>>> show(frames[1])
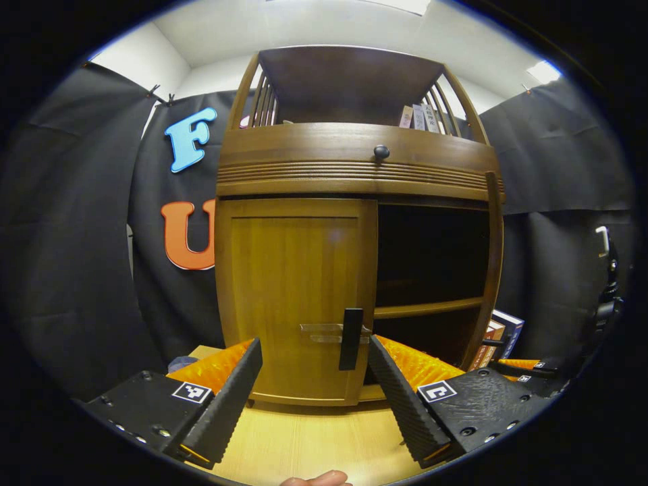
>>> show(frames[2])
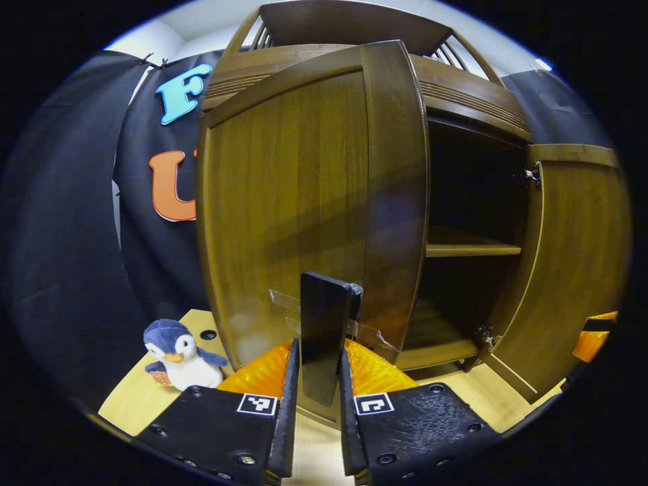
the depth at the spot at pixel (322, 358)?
The camera is 115 mm from the spot at pixel (322, 358).
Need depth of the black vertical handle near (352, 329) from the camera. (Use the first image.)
Its depth is about 325 mm.
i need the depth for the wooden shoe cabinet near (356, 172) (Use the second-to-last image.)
The wooden shoe cabinet near (356, 172) sits about 339 mm away.
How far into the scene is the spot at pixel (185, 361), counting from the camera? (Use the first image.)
332 mm from the camera.
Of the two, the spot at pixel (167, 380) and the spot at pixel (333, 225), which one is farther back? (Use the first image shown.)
It would be the spot at pixel (333, 225).
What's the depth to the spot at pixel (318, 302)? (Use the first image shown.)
About 349 mm from the camera.
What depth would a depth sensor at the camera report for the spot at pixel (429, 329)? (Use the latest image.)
472 mm, roughly.
